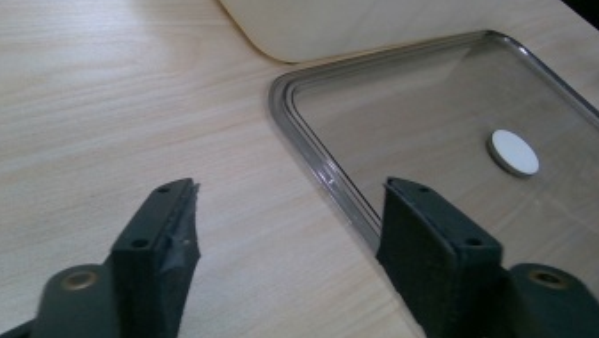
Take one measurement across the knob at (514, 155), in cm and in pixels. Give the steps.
True size ≈ 3.7 cm
Opposite edges: (491, 132), (534, 175)
Apparent size = √((534 − 491)² + (175 − 132)²) = 61 px
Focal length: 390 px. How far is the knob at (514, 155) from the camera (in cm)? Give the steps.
Distance from the camera = focal length × true size ÷ apparent size = 390 × 3.7 ÷ 61 = 23.7 cm
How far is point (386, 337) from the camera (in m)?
0.16
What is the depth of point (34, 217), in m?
0.14
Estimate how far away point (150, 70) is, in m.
0.19
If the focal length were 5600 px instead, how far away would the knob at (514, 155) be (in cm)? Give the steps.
Distance from the camera = focal length × true size ÷ apparent size = 5600 × 3.7 ÷ 61 = 339.7 cm
